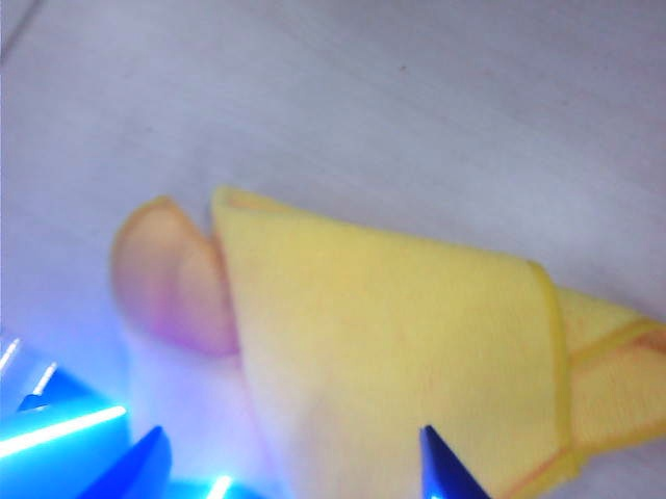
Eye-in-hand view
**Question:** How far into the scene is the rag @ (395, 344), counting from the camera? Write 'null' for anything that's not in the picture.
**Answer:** 19.5 cm.

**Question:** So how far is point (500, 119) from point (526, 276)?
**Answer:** 7.0 cm.

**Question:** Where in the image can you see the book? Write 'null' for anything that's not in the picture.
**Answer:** null

